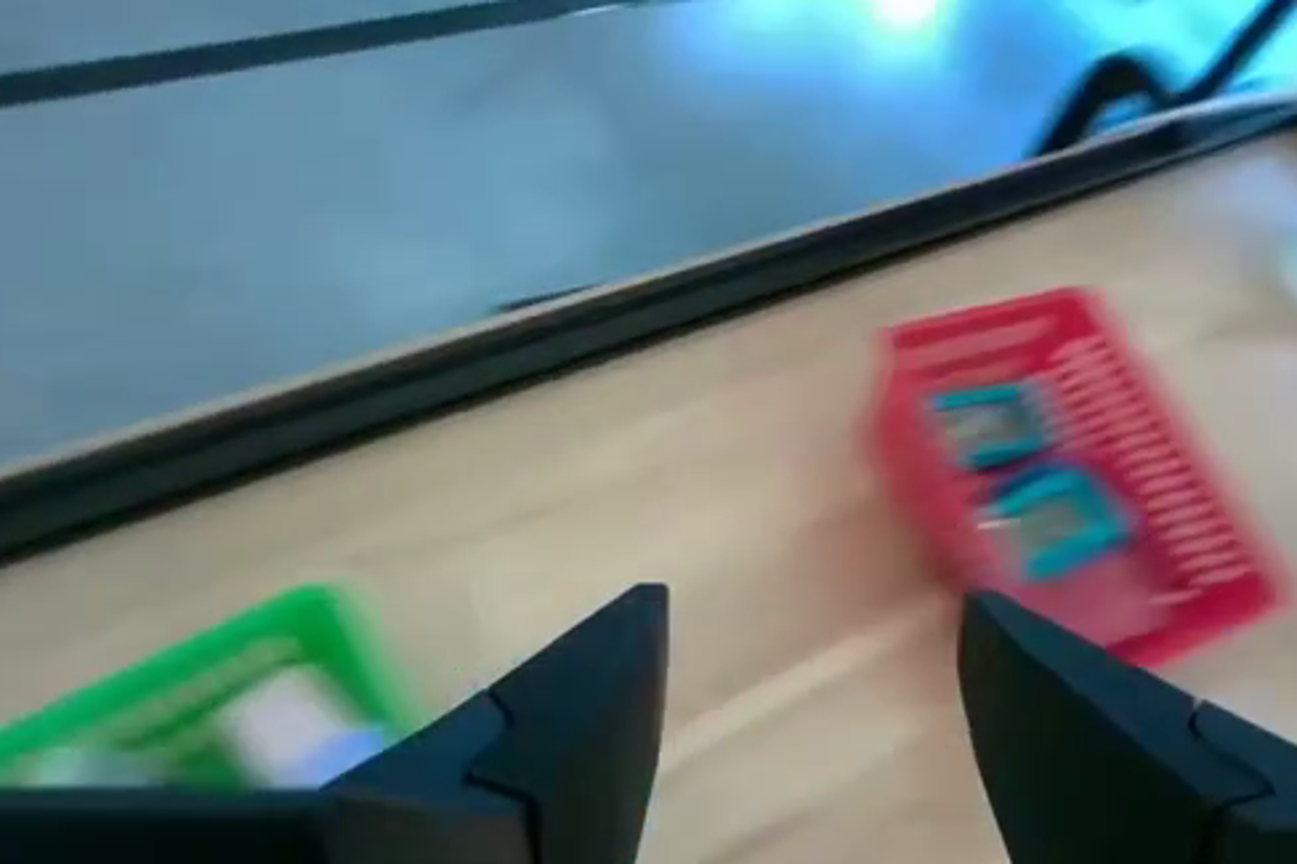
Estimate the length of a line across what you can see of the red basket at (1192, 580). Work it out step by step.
Physical size ~ 15.1 cm
Edge pixels: (942, 317), (1168, 655)
Size in the image = sqrt((1168 - 942)**2 + (655 - 317)**2) = 407 px
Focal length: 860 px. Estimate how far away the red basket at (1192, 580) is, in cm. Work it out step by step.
Depth = focal length * physical size / size in the image = 860 * 15.1 / 407 = 31.9 cm
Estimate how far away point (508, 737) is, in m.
0.07
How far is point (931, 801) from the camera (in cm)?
31.0
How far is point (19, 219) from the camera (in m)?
1.23
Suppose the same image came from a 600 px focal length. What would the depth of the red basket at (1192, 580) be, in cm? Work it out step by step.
Depth = focal length * physical size / size in the image = 600 * 15.1 / 407 = 22.3 cm
